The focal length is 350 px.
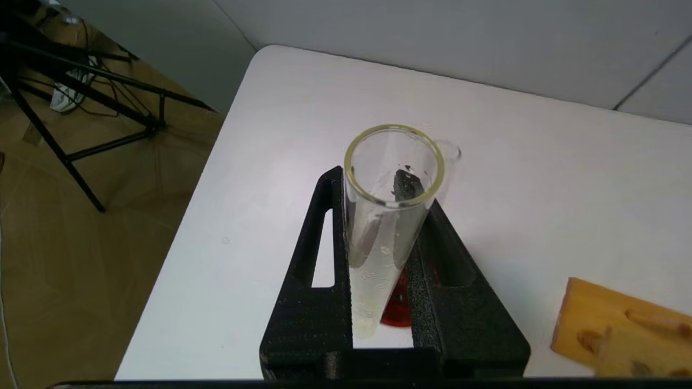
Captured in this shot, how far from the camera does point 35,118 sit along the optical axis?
1.080 metres

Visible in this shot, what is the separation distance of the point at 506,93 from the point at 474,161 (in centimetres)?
7.6

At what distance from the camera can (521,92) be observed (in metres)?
0.341

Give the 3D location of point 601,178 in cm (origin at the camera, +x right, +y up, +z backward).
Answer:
(23.0, 1.2, -30.6)

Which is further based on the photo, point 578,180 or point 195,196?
point 195,196

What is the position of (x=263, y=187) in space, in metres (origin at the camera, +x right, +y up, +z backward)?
(-0.090, 0.005, -0.393)

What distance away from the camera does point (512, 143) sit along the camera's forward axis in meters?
0.333

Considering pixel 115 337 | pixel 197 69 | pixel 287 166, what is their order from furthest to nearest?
pixel 115 337 → pixel 197 69 → pixel 287 166

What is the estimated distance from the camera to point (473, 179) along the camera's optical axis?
1.098 feet

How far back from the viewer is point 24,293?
1466mm

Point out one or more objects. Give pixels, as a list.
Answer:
- tube (378,243)

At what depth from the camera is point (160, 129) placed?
1.485 m

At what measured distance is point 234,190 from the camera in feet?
1.319

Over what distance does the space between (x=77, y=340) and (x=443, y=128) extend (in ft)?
5.322

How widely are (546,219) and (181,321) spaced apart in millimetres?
385

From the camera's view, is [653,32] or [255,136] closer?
[653,32]

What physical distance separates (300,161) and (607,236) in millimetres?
297

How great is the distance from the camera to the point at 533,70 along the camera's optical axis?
0.992 feet
